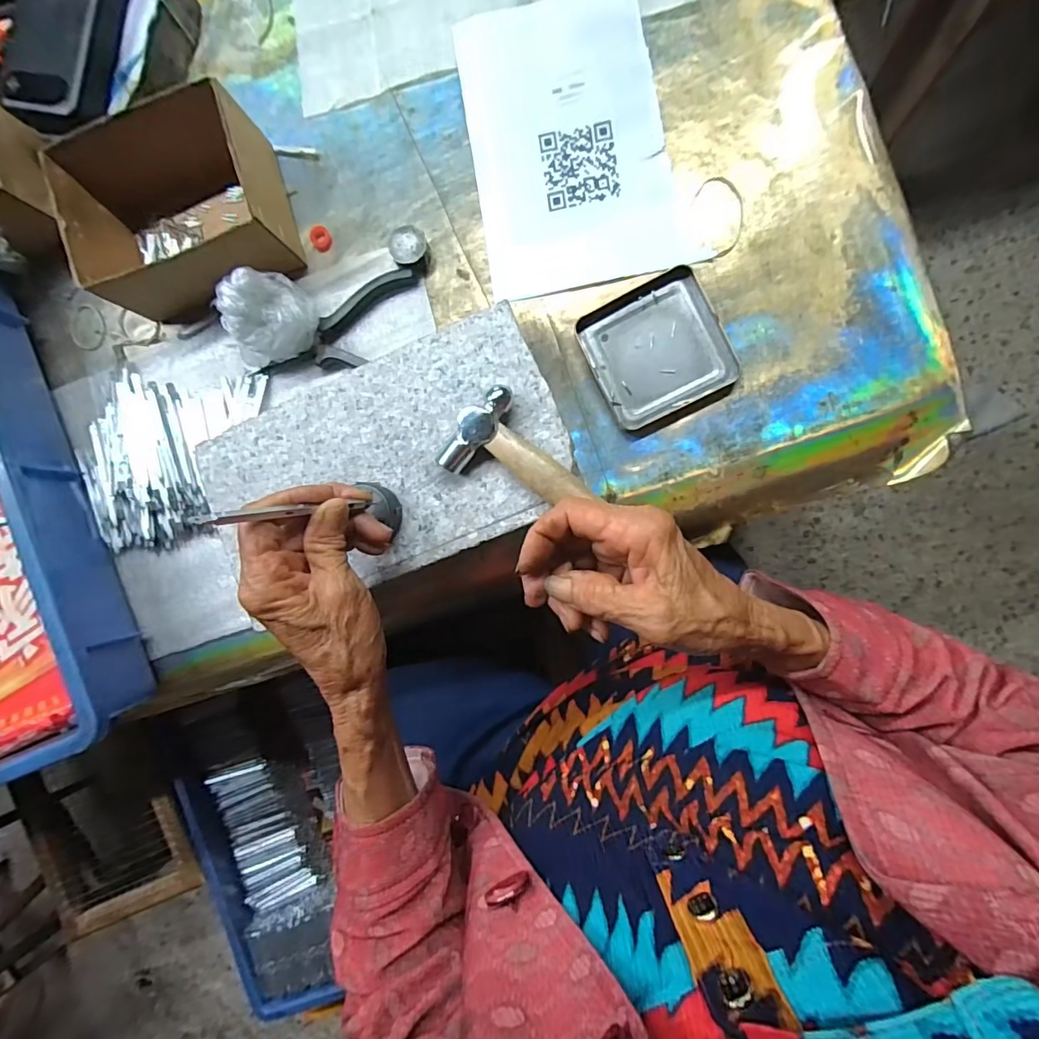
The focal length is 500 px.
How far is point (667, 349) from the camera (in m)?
0.370
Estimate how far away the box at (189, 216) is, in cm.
39.7
